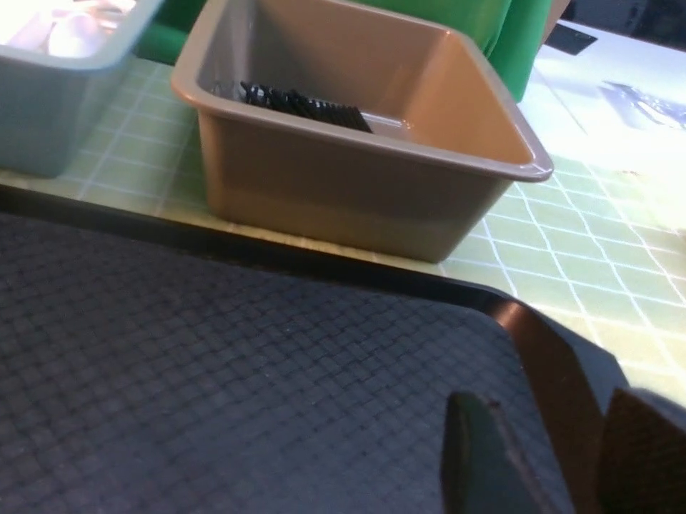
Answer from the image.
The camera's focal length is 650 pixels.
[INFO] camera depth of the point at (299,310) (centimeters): 37
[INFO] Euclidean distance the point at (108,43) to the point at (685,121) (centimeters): 83
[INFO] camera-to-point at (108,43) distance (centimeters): 39
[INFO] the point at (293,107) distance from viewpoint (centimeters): 60
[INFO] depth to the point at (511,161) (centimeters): 42
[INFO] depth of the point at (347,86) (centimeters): 63
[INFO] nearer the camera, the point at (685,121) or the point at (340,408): point at (340,408)
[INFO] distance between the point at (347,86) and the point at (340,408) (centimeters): 40
